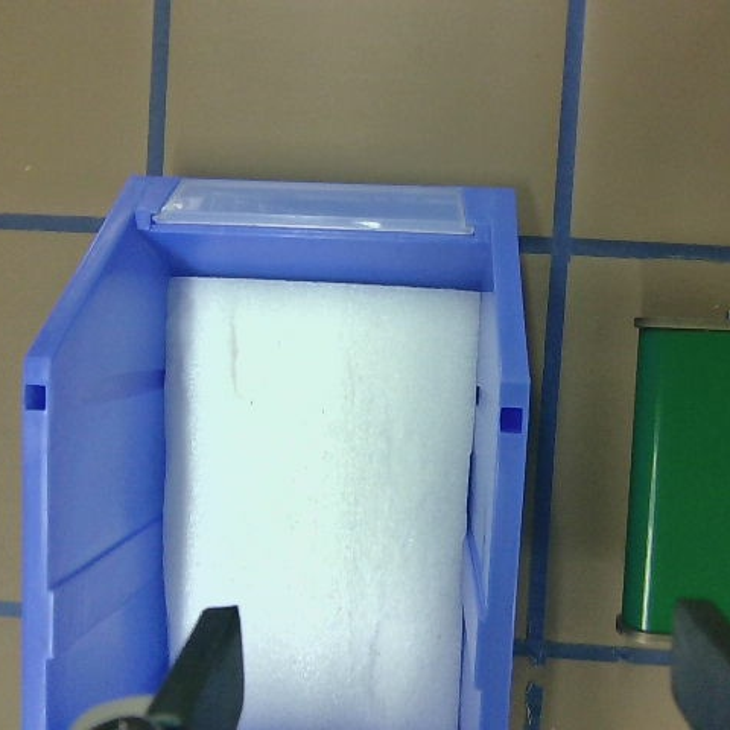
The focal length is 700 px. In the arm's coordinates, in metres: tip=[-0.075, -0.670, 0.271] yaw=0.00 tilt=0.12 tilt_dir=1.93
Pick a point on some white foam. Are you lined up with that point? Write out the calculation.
White foam: pixel (320, 399)
Where the gripper would land: (440, 471)
Offset right in the image: about -0.065 m
Offset up in the image: about 0.040 m
Image right, in the arm's axes = (cos(yaw), sin(yaw)) = (cos(0.00), sin(0.00)) = (1.000, 0.000)
Image up, in the arm's axes = (-sin(yaw), cos(yaw)) = (0.000, 1.000)
Move = offset right * image right + offset up * image up = -0.065 * (1.000, 0.000) + 0.040 * (0.000, 1.000) = (-0.065, 0.040) m
Goal = tip + move = (-0.075, -0.670) + (-0.065, 0.040) = (-0.140, -0.630) m
Distance to move = sqrt((-0.065)^2 + 0.040^2) = 0.076 m
Lined up (within 0.02 m)? 0.076 >= 0.02, so no
